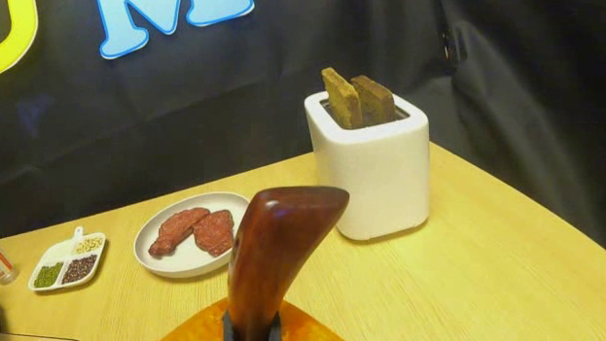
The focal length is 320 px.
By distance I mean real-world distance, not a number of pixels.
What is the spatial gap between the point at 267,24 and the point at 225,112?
0.256 meters

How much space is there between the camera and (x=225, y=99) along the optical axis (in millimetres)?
678

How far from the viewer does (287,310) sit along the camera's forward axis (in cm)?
12.0

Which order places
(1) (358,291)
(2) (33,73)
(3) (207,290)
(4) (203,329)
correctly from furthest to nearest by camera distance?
(2) (33,73)
(3) (207,290)
(1) (358,291)
(4) (203,329)

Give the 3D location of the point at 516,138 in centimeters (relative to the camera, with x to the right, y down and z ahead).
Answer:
(55.9, -8.9, 66.2)

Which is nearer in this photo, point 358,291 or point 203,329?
point 203,329

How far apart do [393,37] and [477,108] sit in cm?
30.9

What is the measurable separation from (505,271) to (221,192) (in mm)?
442

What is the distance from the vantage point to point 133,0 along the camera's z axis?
0.515 meters

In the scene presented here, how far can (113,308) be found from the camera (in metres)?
0.324

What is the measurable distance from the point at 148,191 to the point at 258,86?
0.392m

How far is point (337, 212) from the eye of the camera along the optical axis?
0.088 meters

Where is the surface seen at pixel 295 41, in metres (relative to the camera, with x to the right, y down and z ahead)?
(-0.009, -0.345, 0.681)

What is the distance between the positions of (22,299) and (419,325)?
0.599 m

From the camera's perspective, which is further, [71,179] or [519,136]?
[519,136]

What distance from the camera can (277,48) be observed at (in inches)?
26.50

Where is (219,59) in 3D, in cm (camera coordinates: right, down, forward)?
(-17.9, -28.2, 63.8)

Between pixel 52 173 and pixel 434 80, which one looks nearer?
pixel 52 173

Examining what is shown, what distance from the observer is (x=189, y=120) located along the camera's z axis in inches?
26.19

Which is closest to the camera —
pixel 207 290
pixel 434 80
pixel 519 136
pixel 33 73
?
pixel 207 290

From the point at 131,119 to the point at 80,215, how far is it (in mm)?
322

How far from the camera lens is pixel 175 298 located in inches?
13.30

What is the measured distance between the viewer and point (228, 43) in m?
0.630
